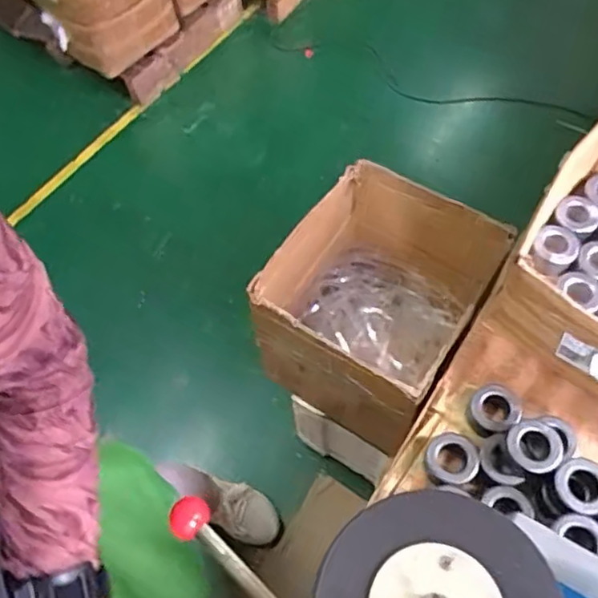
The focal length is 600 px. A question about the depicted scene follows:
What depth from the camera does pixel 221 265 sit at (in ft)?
5.391

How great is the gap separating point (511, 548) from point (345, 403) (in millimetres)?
685

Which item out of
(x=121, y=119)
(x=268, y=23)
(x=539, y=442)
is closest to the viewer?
(x=539, y=442)

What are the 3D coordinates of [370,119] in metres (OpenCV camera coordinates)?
(0.235, -0.589, 1.978)

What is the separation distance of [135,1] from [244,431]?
129.5 centimetres

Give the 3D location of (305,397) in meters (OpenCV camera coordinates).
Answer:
(0.011, 0.182, 1.115)

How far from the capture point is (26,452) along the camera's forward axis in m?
0.408

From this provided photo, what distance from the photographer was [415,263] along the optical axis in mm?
1099

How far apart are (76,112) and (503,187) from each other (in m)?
1.347

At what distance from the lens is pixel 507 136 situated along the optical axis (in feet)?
5.887

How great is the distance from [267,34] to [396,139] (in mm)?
652

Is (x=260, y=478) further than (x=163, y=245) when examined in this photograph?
No

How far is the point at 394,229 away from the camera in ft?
3.507

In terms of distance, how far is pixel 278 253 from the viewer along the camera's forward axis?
3.019ft

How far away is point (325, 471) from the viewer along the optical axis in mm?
1365

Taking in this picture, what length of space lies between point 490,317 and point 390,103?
137.7 centimetres

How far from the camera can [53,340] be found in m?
0.399

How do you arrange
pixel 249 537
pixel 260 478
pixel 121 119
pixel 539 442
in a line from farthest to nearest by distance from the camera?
pixel 121 119 > pixel 260 478 > pixel 249 537 > pixel 539 442

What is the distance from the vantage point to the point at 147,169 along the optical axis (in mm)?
1899

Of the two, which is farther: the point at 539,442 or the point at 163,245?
the point at 163,245

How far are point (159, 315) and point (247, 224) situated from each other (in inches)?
13.97

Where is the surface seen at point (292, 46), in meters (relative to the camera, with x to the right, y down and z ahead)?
(-0.021, -0.898, 2.148)

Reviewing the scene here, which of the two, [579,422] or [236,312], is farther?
[236,312]
